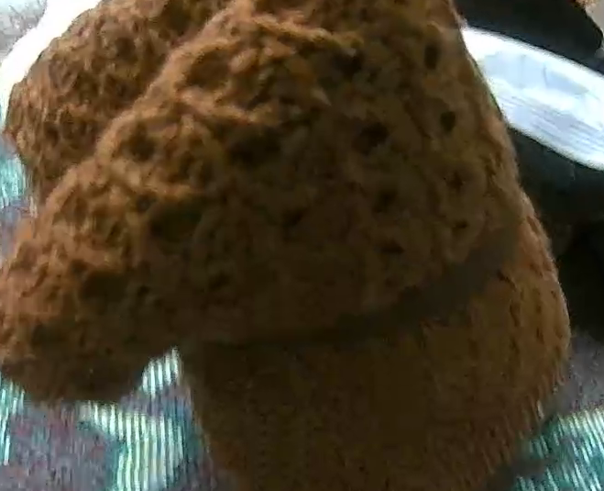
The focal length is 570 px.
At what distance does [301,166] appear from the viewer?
0.183 feet

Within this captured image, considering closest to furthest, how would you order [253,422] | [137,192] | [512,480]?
1. [137,192]
2. [253,422]
3. [512,480]

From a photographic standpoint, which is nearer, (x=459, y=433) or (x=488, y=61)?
(x=459, y=433)

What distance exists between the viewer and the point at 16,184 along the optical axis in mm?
213

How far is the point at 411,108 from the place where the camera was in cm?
5.9

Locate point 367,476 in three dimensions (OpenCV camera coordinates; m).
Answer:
(0.011, 0.036, 0.084)

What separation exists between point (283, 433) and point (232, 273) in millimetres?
33

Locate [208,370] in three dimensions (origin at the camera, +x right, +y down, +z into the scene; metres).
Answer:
(-0.014, 0.018, 0.082)

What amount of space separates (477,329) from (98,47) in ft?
0.224

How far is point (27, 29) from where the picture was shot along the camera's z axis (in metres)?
0.406

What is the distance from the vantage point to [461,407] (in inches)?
3.38

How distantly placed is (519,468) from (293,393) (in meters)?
0.073

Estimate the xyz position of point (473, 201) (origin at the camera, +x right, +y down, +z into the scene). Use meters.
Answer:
(0.021, -0.006, 0.069)

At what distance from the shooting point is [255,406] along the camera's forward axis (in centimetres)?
8.1

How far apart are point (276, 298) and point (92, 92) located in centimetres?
3.9

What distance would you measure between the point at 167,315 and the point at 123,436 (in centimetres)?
7.9

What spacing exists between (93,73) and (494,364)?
74mm

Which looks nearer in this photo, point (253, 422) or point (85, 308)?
point (85, 308)

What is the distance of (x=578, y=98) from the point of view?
13.0 centimetres

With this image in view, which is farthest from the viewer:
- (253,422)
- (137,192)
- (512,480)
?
(512,480)

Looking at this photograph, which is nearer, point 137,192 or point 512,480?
point 137,192

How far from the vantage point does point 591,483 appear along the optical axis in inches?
4.56

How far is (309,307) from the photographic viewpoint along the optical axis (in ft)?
0.222
